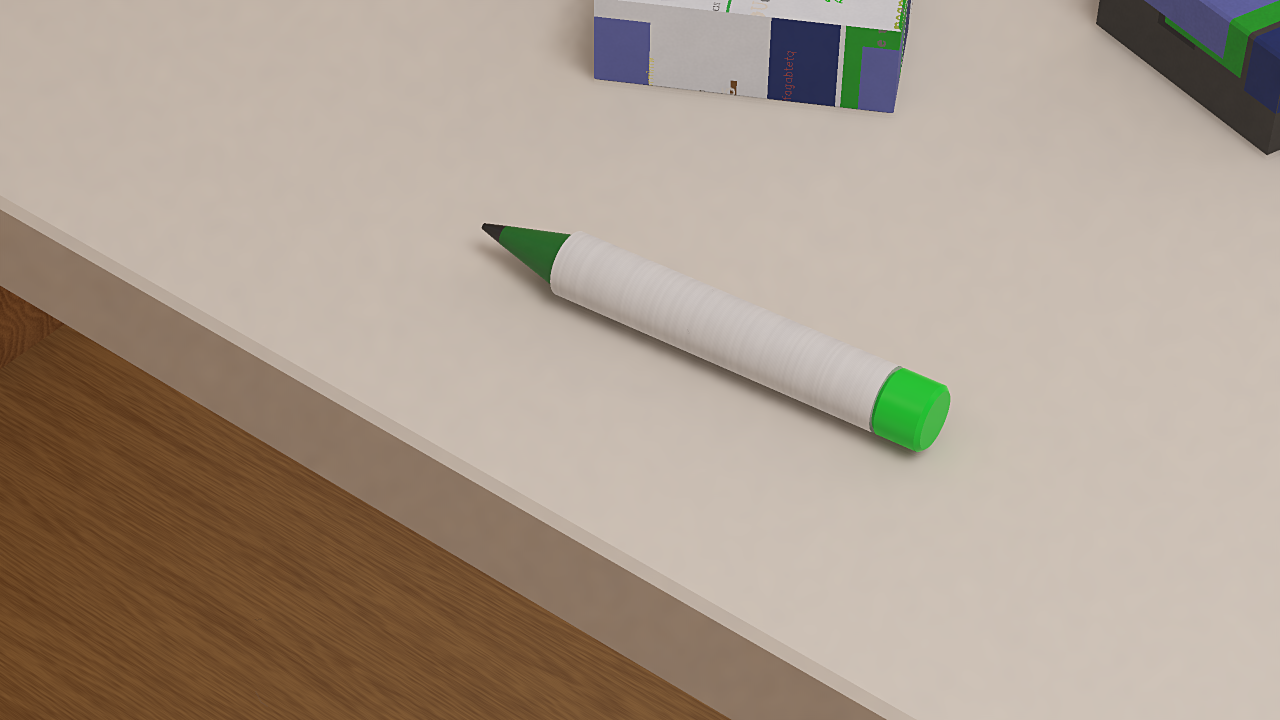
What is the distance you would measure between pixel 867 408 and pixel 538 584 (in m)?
0.078

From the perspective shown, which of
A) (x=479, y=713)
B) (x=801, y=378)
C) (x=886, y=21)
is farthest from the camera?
(x=479, y=713)

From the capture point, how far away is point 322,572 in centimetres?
147.3

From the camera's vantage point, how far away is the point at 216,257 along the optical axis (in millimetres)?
621

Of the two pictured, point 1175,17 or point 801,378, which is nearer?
point 801,378

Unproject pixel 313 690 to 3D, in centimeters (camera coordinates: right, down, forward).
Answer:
(-16.7, 16.9, 141.2)

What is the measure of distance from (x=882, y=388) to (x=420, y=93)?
15.8cm

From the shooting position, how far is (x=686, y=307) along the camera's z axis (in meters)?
0.589

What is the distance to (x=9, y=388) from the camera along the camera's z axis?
157.7 cm

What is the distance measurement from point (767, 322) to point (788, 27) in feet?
0.322

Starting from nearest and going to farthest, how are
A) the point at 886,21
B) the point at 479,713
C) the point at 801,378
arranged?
the point at 801,378 < the point at 886,21 < the point at 479,713

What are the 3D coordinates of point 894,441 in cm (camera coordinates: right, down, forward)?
(5.3, 1.7, 57.4)

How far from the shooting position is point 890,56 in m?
0.652

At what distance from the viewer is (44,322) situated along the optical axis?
5.260 ft

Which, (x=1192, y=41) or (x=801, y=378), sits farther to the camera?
(x=1192, y=41)

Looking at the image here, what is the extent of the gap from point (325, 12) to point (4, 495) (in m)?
0.879

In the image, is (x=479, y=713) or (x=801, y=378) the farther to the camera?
(x=479, y=713)

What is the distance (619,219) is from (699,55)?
5.3 cm

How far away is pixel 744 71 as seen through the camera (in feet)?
2.174

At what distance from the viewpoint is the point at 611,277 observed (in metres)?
0.597

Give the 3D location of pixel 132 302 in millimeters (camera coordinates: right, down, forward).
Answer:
(-114, -13, 621)

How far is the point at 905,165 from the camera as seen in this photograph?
2.130ft
